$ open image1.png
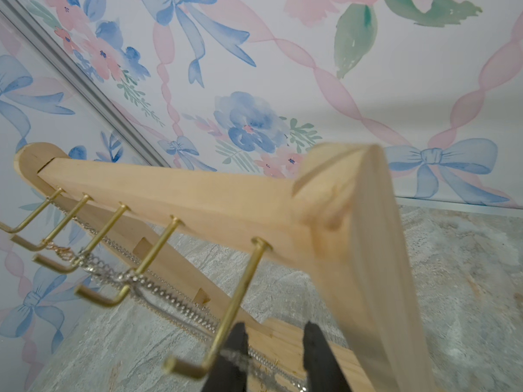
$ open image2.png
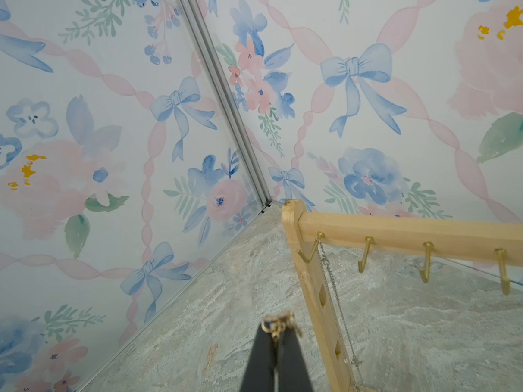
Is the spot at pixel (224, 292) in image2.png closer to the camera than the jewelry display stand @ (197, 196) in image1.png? no
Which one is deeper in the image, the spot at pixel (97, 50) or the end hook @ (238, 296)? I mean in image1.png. the spot at pixel (97, 50)
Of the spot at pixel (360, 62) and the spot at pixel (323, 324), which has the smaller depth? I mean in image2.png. the spot at pixel (323, 324)
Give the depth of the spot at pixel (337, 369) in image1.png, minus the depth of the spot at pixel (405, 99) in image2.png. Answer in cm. -38.8 cm
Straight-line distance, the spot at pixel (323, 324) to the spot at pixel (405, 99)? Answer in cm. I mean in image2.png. 36.2 cm
